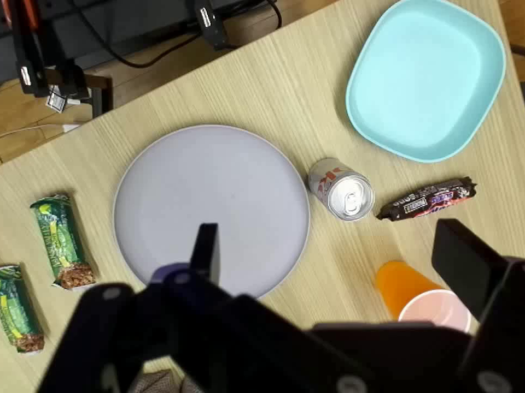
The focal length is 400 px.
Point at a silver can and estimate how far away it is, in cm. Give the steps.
Location: (342, 188)
Endpoints: (327, 209), (353, 169)
Apparent size = √((353 − 327)² + (209 − 169)²) = 48 px
True size ≈ 5.4 cm
Depth = focal length × true size / apparent size = 400 × 5.4 / 48 = 45.0 cm
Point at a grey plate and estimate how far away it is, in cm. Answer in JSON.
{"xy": [210, 196], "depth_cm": 54.2}
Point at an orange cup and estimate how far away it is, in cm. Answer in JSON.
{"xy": [411, 292], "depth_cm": 49.7}
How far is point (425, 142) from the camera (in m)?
0.547
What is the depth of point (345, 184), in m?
0.447
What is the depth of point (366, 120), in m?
0.532
